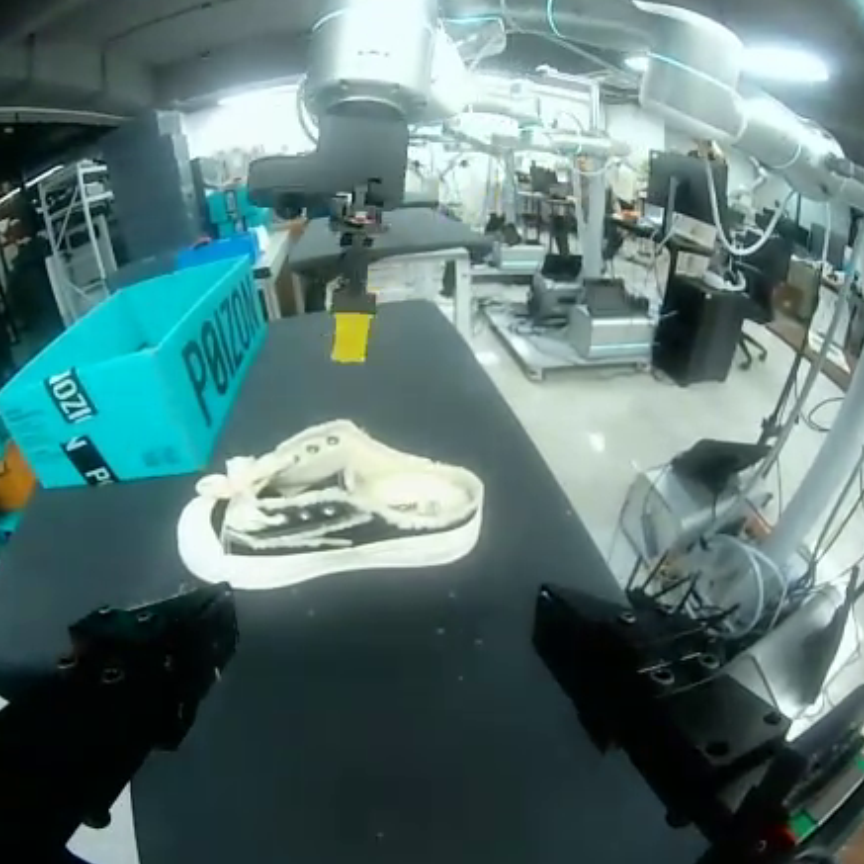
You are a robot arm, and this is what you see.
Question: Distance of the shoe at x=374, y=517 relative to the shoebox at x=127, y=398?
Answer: 284 mm

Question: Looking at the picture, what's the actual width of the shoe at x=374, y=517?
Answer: 111 mm

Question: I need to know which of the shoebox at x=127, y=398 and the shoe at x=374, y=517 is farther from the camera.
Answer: the shoebox

